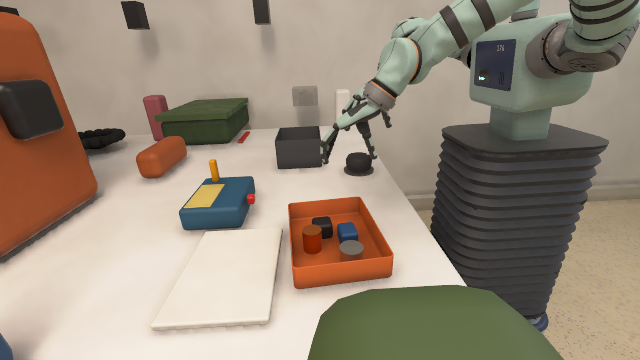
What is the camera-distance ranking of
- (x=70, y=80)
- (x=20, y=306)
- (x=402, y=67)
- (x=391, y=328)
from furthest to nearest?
(x=70, y=80)
(x=20, y=306)
(x=402, y=67)
(x=391, y=328)

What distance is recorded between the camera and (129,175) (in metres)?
1.148

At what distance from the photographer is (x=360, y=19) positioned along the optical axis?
178.6cm

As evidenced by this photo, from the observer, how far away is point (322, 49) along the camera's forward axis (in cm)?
184.8

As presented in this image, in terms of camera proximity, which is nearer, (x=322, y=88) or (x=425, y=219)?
(x=322, y=88)

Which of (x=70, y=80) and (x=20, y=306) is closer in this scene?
(x=20, y=306)

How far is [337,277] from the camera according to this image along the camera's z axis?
1.800ft

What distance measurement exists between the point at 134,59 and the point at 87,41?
28.3cm

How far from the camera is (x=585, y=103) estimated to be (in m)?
2.054

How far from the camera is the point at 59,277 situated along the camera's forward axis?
24.03 inches

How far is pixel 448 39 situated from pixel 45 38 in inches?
95.39

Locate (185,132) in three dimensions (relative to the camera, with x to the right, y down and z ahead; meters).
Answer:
(-0.694, -0.245, 1.459)

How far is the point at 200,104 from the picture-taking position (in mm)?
1720

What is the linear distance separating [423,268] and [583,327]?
1.291 metres

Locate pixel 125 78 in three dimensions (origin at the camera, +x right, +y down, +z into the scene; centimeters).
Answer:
(-129.0, -67.3, 187.6)

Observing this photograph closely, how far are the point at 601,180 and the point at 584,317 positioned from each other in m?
1.586

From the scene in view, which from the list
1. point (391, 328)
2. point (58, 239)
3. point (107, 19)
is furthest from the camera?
point (107, 19)

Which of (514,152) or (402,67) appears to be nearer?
(402,67)

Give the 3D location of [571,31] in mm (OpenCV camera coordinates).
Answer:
(502, -296, 564)

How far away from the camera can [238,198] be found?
0.775 m

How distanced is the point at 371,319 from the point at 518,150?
737mm

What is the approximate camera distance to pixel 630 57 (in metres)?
1.937

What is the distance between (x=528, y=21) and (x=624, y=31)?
23.9 cm
